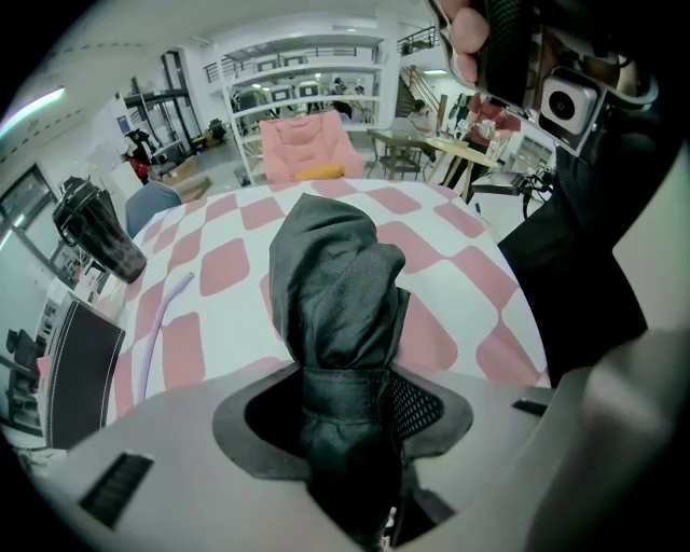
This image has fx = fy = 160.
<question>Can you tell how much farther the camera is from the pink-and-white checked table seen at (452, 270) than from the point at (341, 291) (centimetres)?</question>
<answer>Something like 9.4 cm.</answer>
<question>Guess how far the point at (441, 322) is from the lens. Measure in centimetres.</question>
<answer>Looks like 13.7 cm.</answer>
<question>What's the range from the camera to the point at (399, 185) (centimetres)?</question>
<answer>I'd say 27.7 cm.</answer>
